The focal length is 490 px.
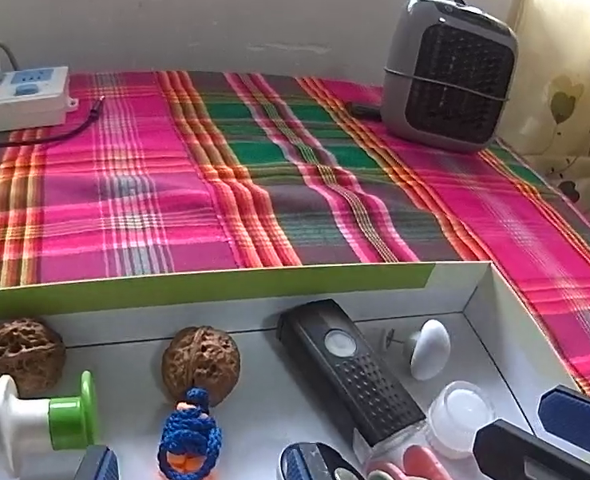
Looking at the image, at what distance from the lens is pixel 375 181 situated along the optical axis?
347 millimetres

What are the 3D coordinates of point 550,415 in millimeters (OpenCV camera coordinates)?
(100, 60, 160)

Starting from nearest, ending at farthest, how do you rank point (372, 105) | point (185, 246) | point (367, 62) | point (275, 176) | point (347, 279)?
point (347, 279)
point (185, 246)
point (275, 176)
point (372, 105)
point (367, 62)

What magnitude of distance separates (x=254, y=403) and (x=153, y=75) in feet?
1.204

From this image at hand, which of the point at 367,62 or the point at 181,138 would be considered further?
the point at 367,62

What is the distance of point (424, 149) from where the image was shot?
0.426m

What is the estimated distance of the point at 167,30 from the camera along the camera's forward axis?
510 mm

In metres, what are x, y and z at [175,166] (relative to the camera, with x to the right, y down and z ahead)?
(-0.076, -0.049, 0.310)

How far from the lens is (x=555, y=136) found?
665 mm

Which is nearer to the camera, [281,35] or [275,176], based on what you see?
[275,176]

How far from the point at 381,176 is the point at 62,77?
0.851 ft

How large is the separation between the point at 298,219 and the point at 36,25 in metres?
0.387

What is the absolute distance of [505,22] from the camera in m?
0.653

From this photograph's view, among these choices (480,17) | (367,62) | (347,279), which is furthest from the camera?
(367,62)

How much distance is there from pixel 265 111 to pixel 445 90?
0.157 meters

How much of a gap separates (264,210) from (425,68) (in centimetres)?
20.9

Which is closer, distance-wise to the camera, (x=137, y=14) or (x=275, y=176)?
(x=275, y=176)

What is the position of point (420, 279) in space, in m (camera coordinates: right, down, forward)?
(0.058, 0.017, 0.221)

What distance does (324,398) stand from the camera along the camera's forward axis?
0.576ft

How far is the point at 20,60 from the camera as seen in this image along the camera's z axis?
0.455 meters

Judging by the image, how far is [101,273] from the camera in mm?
216

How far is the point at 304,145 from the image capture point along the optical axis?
373mm

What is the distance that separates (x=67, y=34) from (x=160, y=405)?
1.505 feet
